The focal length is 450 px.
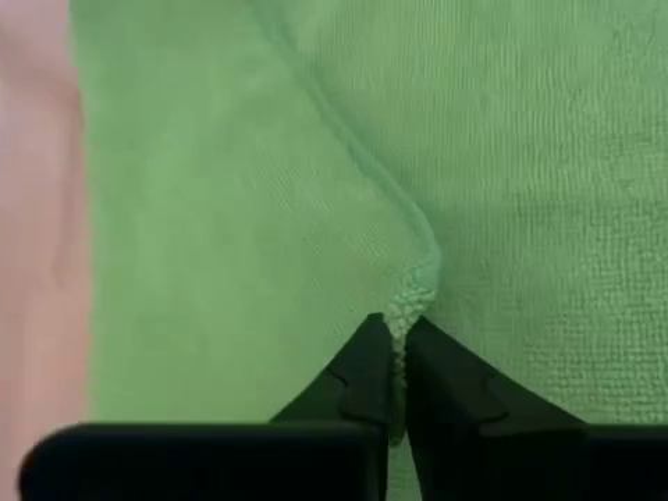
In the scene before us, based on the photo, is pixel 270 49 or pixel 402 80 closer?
pixel 402 80

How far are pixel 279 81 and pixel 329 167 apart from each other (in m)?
0.047

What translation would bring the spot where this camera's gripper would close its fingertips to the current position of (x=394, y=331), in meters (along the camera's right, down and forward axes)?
(-0.001, -0.003, -0.015)

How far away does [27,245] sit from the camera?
8.53 inches

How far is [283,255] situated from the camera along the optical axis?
155mm

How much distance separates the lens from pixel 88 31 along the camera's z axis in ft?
0.777

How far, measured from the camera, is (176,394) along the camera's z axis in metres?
0.155

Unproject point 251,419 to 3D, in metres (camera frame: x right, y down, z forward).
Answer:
(-0.026, 0.053, 0.141)

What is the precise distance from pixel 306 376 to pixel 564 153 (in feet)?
0.328

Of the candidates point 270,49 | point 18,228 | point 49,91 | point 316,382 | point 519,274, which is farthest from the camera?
point 49,91

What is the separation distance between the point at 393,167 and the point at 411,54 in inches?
1.75

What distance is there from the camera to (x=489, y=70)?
14.6cm

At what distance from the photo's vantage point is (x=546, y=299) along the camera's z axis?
0.117 m

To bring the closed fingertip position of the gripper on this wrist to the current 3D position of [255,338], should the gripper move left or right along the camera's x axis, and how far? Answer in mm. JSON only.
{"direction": "left", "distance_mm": 39}

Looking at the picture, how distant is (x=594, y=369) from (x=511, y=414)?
2.53 inches

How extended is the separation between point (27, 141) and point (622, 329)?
28.4 centimetres

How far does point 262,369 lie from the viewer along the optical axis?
0.475ft

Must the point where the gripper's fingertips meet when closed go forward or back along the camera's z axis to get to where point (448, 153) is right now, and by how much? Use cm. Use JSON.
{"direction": "forward", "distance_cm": 3.3}

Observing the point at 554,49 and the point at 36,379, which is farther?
the point at 36,379

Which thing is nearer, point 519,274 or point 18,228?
point 519,274

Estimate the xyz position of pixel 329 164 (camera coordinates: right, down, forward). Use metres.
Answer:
(-0.002, -0.030, 0.158)

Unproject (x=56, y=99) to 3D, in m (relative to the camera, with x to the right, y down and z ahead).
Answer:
(-0.150, -0.082, 0.248)

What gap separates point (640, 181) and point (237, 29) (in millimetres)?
164

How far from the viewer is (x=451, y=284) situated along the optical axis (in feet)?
0.421

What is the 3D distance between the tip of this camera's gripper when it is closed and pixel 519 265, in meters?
0.043

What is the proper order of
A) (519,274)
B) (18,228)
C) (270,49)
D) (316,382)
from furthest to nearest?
(18,228) → (270,49) → (519,274) → (316,382)

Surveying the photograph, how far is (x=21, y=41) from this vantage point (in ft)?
0.938
